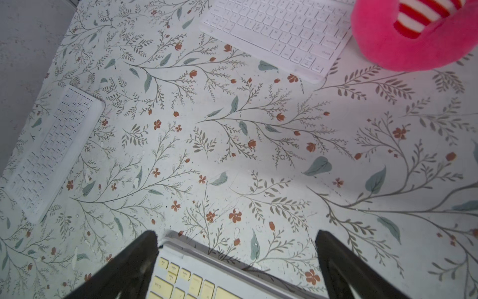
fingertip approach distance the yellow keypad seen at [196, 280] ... 0.05 m
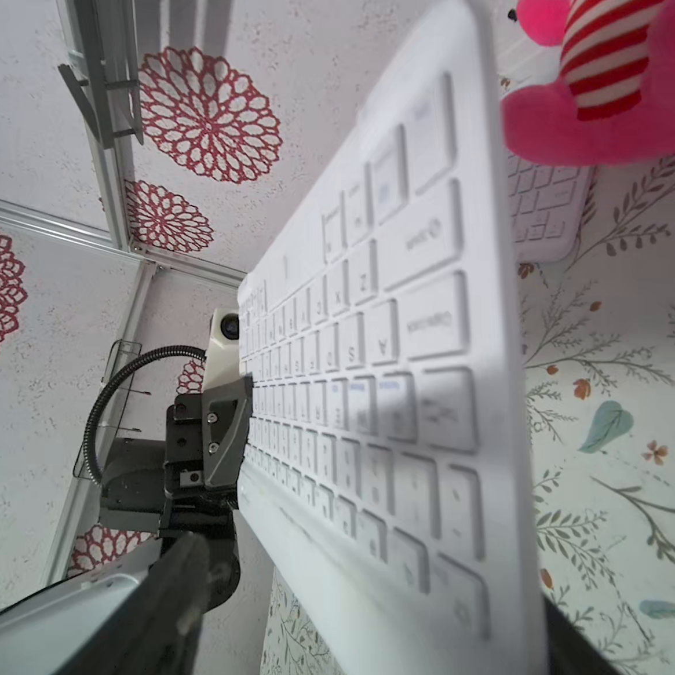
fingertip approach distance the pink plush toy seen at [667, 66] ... 0.13 m
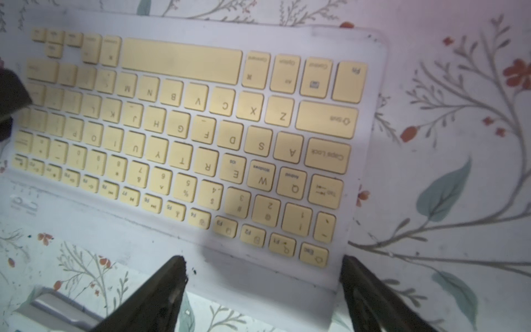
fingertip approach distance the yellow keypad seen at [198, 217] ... 0.02 m
